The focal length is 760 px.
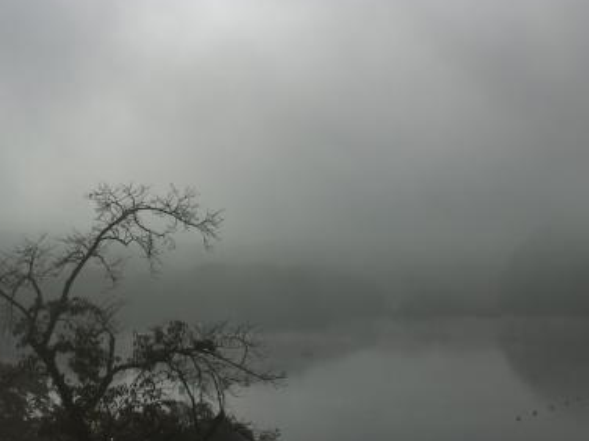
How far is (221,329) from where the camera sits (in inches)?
414

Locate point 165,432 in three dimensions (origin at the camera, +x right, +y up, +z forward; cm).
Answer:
(-221, -363, 1306)

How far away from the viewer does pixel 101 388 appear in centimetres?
1081

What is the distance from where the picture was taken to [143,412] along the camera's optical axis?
1161 centimetres

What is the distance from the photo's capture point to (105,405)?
37.4 ft

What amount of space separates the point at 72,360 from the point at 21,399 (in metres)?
21.6

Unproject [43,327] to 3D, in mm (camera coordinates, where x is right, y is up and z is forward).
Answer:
(-3629, -1551, 11010)

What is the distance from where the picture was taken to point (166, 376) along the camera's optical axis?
1079cm

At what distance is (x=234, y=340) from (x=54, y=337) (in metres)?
3.56

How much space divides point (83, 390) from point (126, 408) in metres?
0.73

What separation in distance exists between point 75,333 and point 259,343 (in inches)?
110

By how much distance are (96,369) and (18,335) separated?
128 cm

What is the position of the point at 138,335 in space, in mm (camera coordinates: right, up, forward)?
(-2158, -1597, 10553)

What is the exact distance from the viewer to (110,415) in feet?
37.1

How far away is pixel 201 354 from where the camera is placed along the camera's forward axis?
10472 mm

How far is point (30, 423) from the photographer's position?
91.9 feet

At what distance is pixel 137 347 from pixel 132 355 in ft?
0.44

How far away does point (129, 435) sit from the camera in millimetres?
11867
